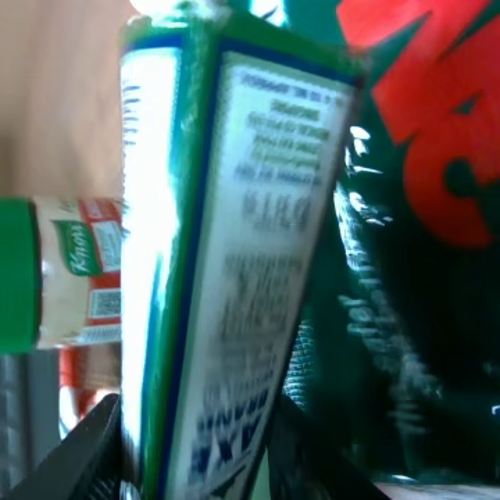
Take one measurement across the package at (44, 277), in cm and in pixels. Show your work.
True size ≈ 6.0 cm
Edges: (44, 199), (44, 347)
Apparent size = 347 - 199 = 148 px
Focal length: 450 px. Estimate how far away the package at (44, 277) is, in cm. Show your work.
Distance from the camera = focal length · true size / apparent size = 450 · 6.0 / 148 = 18.2 cm
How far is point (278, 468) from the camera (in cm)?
8.3
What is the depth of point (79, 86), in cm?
37.3
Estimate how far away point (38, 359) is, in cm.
47.0
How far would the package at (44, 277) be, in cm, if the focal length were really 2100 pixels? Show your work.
Distance from the camera = focal length · true size / apparent size = 2100 · 6.0 / 148 = 85.1 cm
